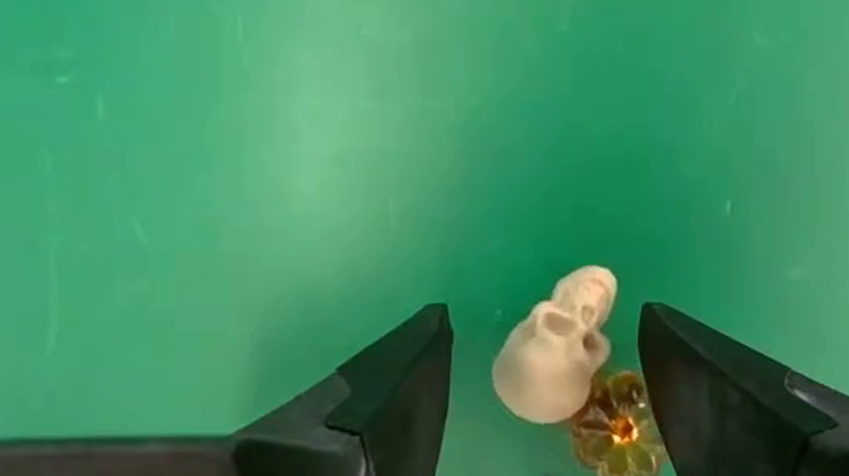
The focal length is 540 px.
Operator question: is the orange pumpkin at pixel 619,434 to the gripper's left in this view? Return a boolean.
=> False
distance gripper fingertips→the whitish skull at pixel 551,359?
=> 0.6cm
